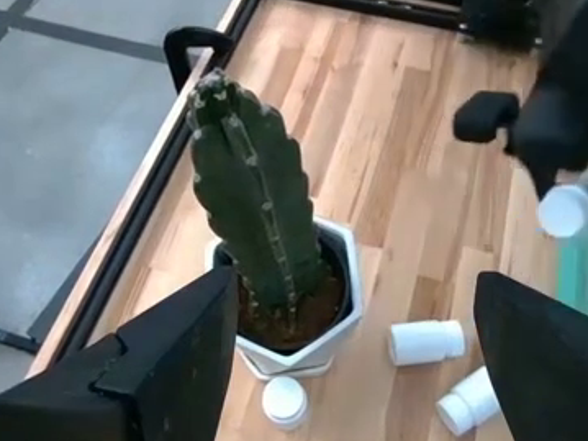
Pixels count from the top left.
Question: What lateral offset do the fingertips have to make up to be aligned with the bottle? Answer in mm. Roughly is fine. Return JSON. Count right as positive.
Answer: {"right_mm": 186}

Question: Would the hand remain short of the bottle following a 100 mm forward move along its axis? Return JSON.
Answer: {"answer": true}

